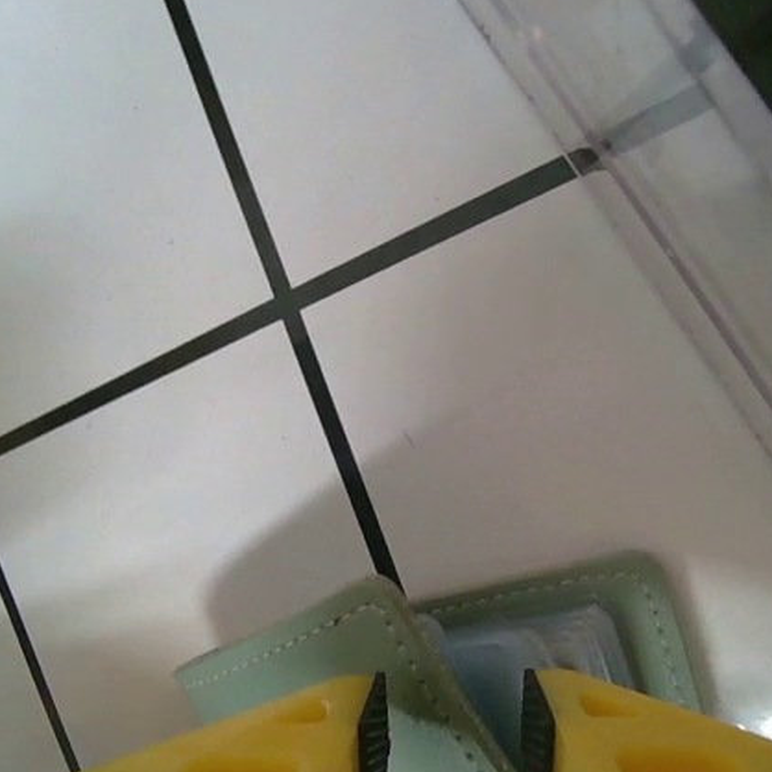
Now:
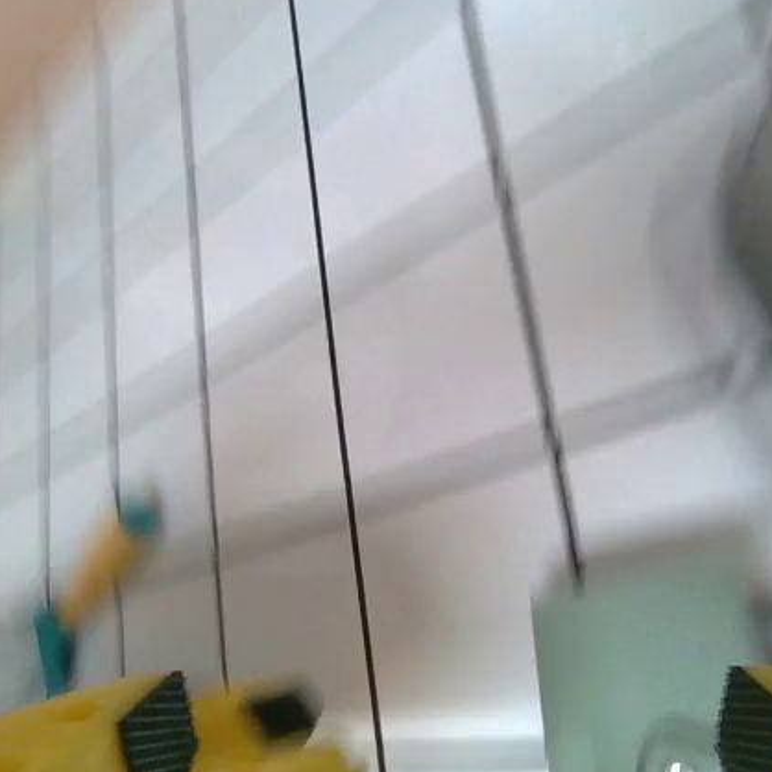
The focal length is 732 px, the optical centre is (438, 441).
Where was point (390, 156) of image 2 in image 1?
out of view
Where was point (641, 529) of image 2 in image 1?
[489, 432]
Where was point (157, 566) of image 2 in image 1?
out of view
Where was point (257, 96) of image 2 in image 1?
out of view
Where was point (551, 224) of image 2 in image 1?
out of view
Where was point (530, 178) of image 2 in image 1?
out of view
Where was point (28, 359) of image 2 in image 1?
out of view
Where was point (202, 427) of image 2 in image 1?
out of view
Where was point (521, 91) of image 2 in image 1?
out of view
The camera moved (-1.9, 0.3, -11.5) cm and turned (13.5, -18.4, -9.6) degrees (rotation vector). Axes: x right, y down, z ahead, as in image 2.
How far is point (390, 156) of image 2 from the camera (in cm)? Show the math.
Same point in image 1: out of view, so can't triangulate
Estimated depth ≈ 31.7 cm
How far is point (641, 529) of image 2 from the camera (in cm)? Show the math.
Same point in image 1: (489, 432)
Lens distortion: small
Corrected for the turn = (489, 432) rotated by (-13.5, 18.4, 9.6) degrees = (730, 645)
Parallax in y = 645 - 529 = 116 px
Pixels from centre = 645 - 441 = 204 px
Depth = (focal length * move down - pixels from centre * move ahead) / parallax = (732 * 0.3 - 204 * (-11.5)) / 116 = (219.6 - (-2346)) / 116 = 2565.6 / 116 = 22.1 cm
